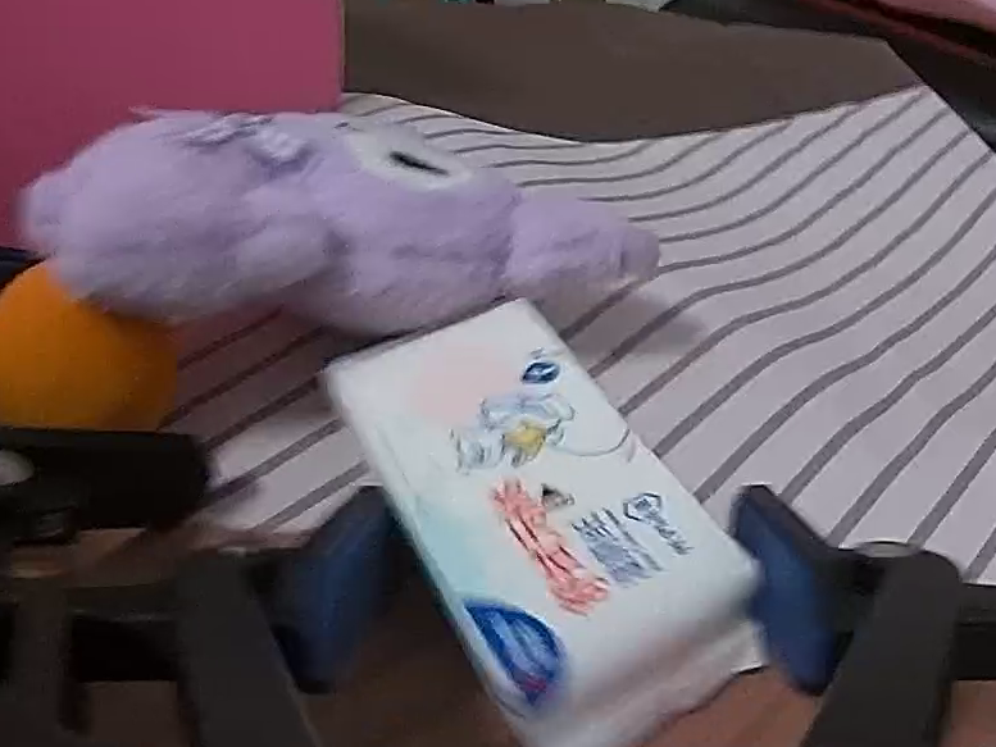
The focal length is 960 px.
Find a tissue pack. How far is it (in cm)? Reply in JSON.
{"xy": [560, 515], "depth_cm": 13.3}
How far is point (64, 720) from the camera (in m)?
0.061
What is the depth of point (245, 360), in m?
0.202
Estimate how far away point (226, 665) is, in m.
0.072
